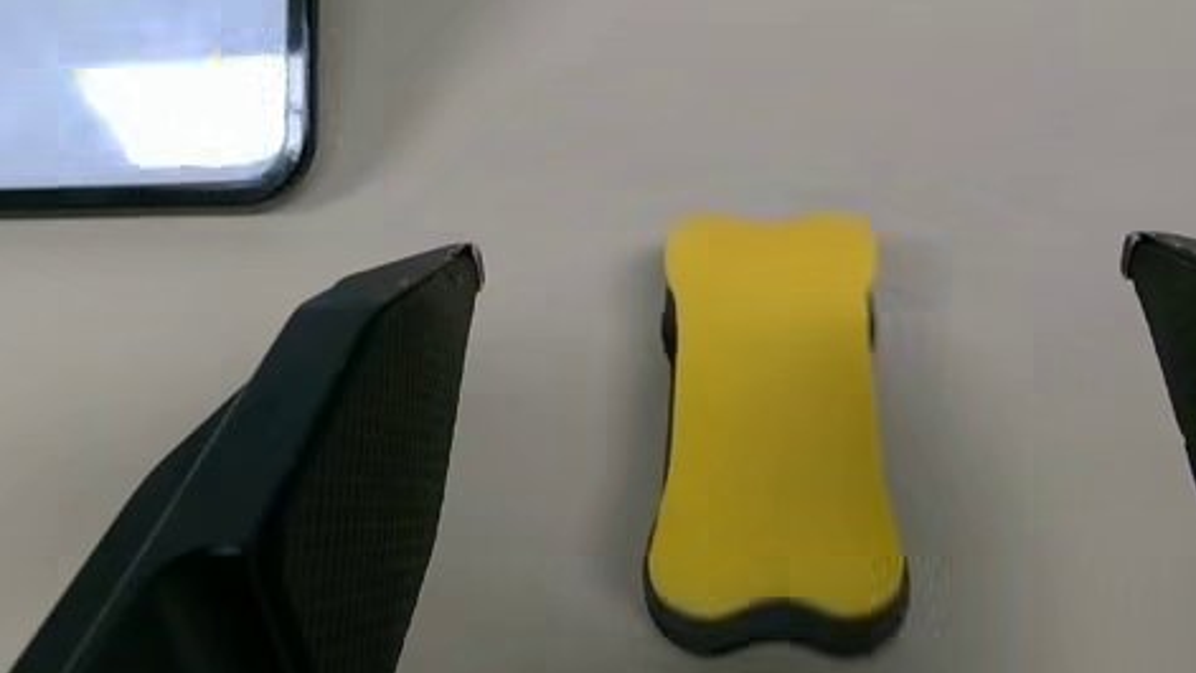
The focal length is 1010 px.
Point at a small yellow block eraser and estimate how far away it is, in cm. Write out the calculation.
Pixel: (778, 422)
Endpoints: (777, 222), (777, 641)
Size in pixels = 641 - 222 = 419 px
Actual size: about 6.9 cm
Distance from the camera = focal length * actual size / size in pixels = 1010 * 6.9 / 419 = 16.6 cm
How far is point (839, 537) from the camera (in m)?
0.15
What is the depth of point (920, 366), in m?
0.18
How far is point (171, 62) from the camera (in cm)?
20.2
